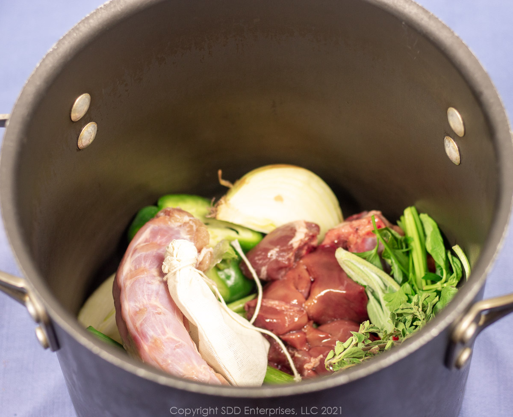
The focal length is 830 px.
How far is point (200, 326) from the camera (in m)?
0.480
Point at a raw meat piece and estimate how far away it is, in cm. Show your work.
Location: (155, 300)
Opposite edges: (157, 214), (166, 371)
Size in the image = √((166 - 157)² + (371 - 214)²) = 157 px
Physical size ≈ 9.2 cm
Depth = focal length × physical size / size in the image = 830 × 9.2 / 157 = 48.6 cm
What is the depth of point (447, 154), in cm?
50.2
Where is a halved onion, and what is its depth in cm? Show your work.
Location: (279, 199)
Opposite edges: (216, 203), (337, 200)
Size in the image = √((337 - 216)² + (203 - 200)²) = 121 px
Physical size ≈ 8.7 cm
Depth = focal length × physical size / size in the image = 830 × 8.7 / 121 = 59.7 cm
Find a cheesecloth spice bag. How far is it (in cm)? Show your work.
Location: (214, 320)
Opposite edges: (166, 247), (257, 385)
Size in the image = √((257 - 166)² + (385 - 247)²) = 165 px
Physical size ≈ 9.7 cm
Depth = focal length × physical size / size in the image = 830 × 9.7 / 165 = 48.8 cm
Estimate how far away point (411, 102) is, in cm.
51.3
